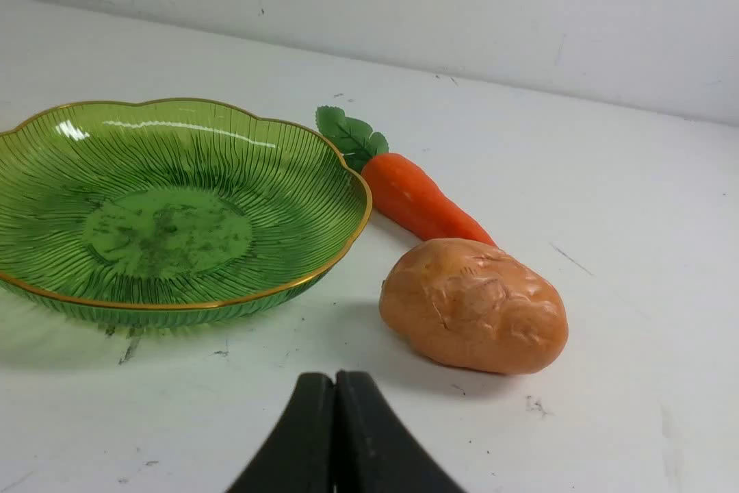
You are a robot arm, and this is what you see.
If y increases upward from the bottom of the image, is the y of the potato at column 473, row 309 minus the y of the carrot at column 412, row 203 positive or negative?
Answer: Negative.
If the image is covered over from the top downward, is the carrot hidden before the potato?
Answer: Yes.
